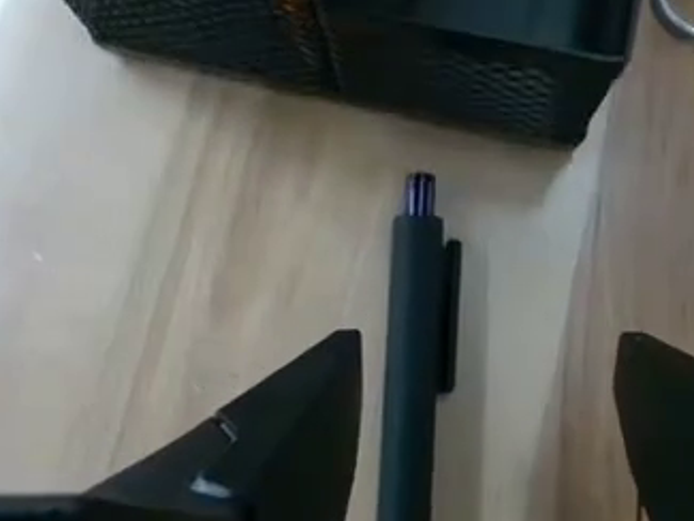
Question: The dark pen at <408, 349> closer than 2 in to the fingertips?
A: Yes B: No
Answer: A: Yes

